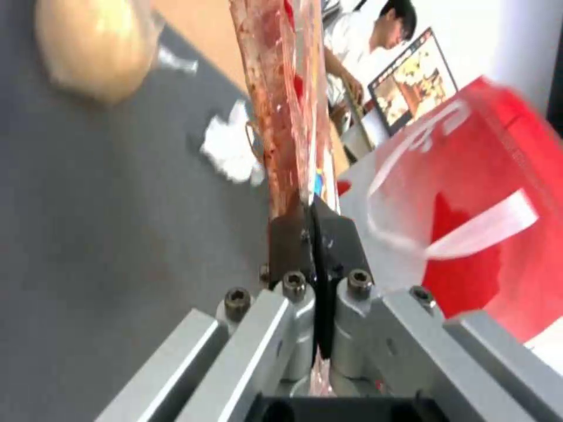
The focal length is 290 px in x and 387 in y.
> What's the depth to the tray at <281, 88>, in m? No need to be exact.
0.13
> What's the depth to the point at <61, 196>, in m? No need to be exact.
0.18
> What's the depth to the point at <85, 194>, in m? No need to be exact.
0.20
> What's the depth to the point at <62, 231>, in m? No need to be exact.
0.17
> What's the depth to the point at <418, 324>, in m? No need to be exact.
0.07
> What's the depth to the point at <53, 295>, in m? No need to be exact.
0.16
